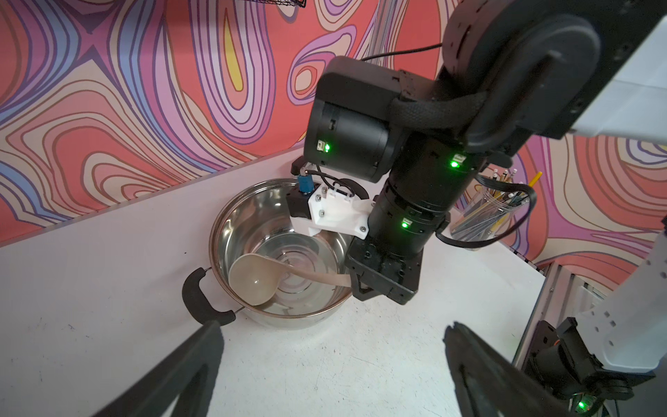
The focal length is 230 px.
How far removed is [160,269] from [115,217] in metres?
0.170

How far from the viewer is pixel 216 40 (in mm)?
485

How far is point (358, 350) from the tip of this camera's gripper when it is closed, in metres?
0.349

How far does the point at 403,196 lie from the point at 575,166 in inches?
22.85

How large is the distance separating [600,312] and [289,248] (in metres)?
0.480

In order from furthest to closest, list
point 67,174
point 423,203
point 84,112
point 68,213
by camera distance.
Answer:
1. point 68,213
2. point 67,174
3. point 84,112
4. point 423,203

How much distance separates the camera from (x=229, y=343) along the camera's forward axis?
0.368m

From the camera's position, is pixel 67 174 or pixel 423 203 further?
pixel 67 174

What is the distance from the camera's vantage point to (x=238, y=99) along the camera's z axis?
58.2 centimetres

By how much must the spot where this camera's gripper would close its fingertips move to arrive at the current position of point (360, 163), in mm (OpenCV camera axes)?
(17, -76, 59)

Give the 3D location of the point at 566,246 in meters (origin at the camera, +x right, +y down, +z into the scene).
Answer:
(0.579, 0.097, 0.581)

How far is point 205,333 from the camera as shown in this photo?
8.6 cm

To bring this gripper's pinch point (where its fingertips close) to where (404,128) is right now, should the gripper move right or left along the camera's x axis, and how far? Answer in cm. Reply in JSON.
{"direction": "right", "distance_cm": 4.4}

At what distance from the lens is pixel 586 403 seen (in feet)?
1.197

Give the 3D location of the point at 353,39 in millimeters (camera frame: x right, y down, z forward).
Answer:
(57, -473, 711)

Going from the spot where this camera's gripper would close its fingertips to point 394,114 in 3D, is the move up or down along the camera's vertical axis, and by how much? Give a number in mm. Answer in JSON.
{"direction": "up", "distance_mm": 101}

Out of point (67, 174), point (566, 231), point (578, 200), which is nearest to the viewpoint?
point (67, 174)

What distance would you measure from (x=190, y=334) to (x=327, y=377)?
0.225m

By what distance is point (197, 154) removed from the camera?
0.585 meters

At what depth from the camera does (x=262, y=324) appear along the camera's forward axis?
1.287 ft

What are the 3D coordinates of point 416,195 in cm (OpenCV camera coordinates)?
(6.0, -0.7, 17.3)

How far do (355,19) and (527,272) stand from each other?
0.782 metres

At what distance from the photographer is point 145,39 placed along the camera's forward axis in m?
0.412

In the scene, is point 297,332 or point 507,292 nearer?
point 297,332

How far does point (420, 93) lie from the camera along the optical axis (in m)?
0.138

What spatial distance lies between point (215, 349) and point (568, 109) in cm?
19.5

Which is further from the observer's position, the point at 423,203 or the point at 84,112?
the point at 84,112
